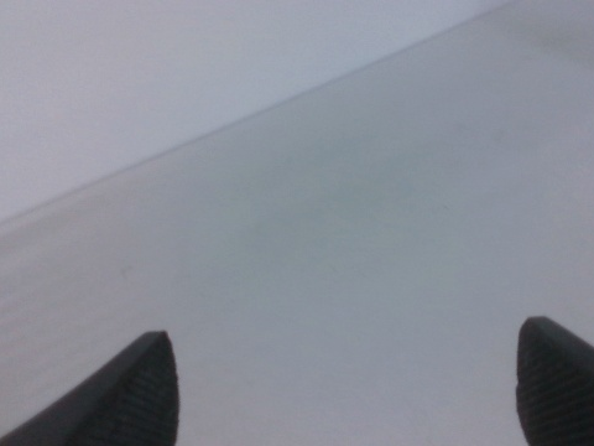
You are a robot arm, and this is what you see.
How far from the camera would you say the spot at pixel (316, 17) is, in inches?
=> That's 21.8 inches.
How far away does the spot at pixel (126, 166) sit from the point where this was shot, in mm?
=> That's 577 millimeters.
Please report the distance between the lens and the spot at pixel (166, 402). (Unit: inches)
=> About 4.4 inches.
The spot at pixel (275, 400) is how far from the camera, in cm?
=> That's 40.9 centimeters.
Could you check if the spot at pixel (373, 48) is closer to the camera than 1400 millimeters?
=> Yes
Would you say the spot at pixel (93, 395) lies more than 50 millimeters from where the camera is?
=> Yes
